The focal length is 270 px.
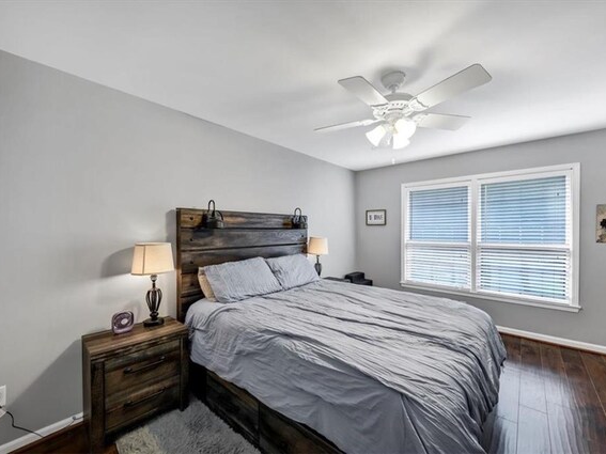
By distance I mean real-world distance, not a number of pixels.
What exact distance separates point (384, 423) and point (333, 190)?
146 inches

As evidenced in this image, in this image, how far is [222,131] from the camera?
299cm

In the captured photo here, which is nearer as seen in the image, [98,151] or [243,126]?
[98,151]

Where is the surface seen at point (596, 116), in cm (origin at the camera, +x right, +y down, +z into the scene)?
(291, -109, 258)

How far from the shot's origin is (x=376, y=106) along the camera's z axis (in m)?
1.96

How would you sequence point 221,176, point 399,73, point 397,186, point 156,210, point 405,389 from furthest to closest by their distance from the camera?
point 397,186, point 221,176, point 156,210, point 399,73, point 405,389

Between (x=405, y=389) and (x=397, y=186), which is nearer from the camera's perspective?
(x=405, y=389)

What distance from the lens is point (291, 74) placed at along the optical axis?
77.9 inches

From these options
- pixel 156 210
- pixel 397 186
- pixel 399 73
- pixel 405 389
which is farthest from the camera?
pixel 397 186

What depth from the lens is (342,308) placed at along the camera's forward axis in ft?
7.54

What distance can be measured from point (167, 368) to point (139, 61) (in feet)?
7.22

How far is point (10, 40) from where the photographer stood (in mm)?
1698

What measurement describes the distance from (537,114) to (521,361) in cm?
251

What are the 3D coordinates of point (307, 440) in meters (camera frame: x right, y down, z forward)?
(0.02, 1.11, 1.41)

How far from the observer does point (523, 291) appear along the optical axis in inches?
133

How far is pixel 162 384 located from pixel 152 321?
0.48 meters

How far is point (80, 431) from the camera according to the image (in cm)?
199

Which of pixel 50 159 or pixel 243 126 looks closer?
pixel 50 159

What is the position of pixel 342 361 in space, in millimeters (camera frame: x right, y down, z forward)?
(201, 677, 1358)

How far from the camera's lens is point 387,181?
15.2 feet

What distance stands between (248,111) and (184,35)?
1000 millimetres

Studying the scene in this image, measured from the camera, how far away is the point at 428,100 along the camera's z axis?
1.79 m

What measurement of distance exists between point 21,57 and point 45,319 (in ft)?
5.78
